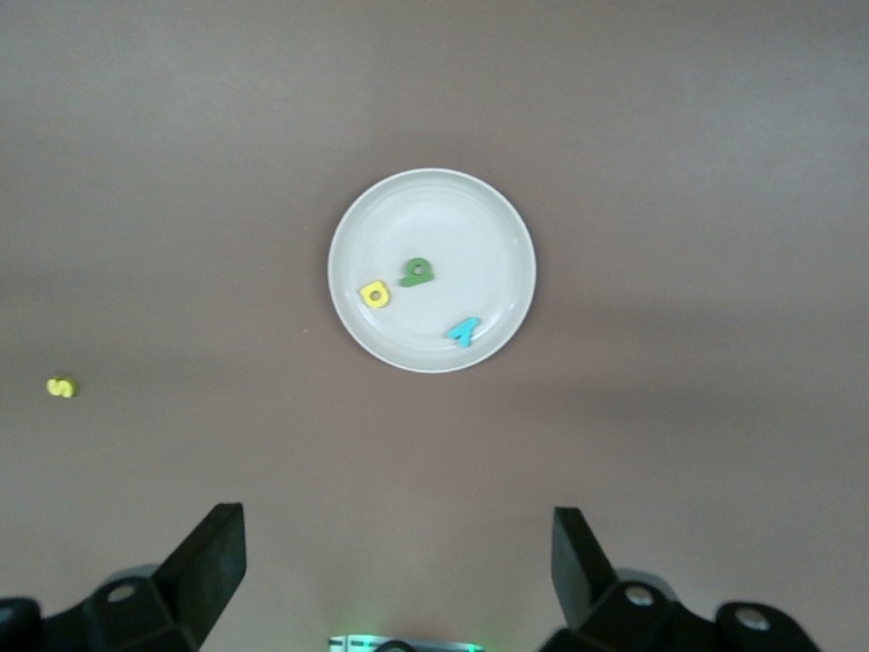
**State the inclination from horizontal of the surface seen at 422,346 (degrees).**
19

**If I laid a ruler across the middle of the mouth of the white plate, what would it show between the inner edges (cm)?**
19

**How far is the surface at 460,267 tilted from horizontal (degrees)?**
2

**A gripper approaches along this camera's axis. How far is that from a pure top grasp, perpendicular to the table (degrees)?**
15

